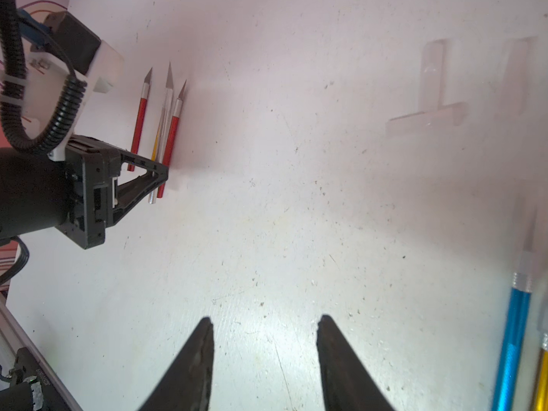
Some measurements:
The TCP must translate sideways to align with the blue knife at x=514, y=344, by 0.14 meters right.
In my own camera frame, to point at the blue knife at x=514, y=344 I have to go down.
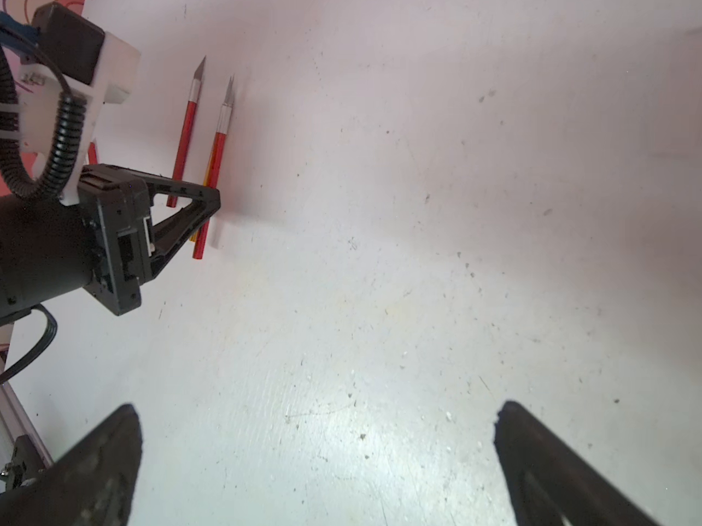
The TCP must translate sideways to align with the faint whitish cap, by 0.15 meters right.
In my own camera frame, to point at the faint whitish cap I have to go up.
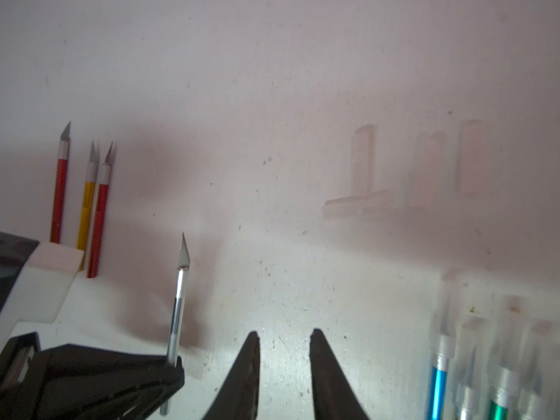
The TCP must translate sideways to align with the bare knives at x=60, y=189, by 0.27 meters left.
